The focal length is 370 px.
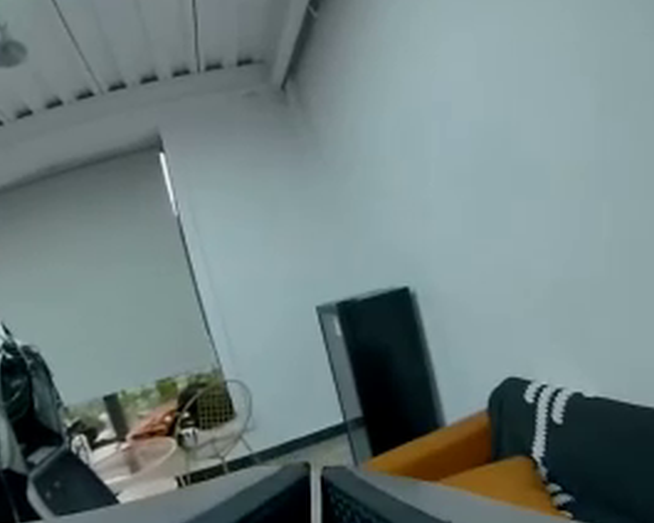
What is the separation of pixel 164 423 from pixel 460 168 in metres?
2.327

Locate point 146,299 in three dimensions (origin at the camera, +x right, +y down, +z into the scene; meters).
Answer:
(-1.214, 0.253, 2.367)

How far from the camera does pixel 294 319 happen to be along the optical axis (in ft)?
7.978

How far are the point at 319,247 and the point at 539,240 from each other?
5.370ft

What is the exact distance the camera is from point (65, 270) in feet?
7.376

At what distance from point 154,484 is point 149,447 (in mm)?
286

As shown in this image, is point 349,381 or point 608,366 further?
point 349,381

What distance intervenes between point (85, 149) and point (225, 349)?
167.0 cm

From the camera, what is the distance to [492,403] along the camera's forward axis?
1.240 metres

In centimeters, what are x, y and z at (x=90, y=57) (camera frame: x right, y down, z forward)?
(-139.0, -121.4, 184.9)

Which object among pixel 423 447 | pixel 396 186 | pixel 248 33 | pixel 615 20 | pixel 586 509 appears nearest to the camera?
pixel 615 20

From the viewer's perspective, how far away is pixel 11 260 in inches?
84.82

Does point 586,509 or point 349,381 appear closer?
point 586,509

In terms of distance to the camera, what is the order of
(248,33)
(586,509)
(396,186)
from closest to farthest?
(586,509)
(396,186)
(248,33)

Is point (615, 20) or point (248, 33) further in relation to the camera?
point (248, 33)

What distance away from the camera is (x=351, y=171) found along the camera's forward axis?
81.24 inches

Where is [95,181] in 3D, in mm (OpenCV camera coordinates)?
(-1623, -573, 2358)

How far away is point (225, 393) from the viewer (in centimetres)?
231.7

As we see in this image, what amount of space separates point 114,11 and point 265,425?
261.2 centimetres

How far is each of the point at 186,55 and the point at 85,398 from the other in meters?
2.390

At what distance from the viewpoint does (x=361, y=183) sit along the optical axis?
1980mm

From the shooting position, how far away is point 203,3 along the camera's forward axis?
5.845 ft

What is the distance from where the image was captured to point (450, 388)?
1.639 m
